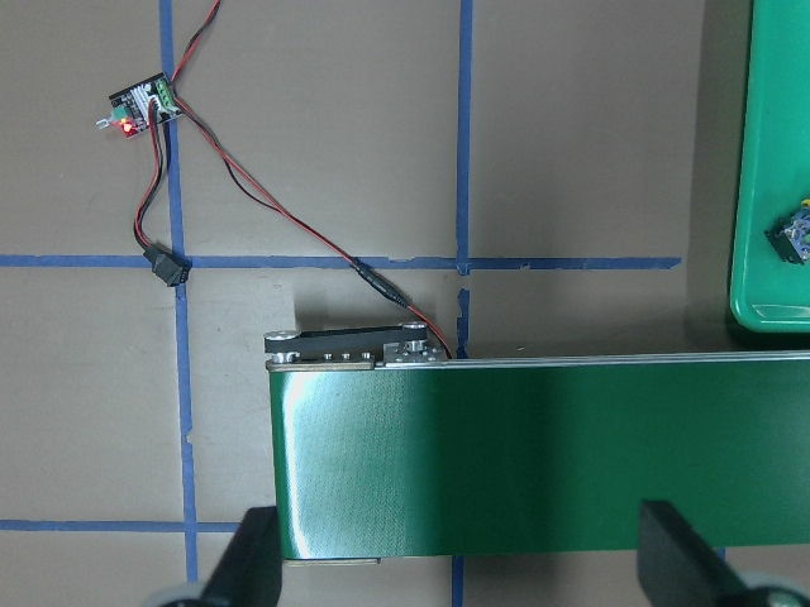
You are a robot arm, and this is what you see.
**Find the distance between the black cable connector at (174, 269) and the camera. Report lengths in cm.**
48.2 centimeters.

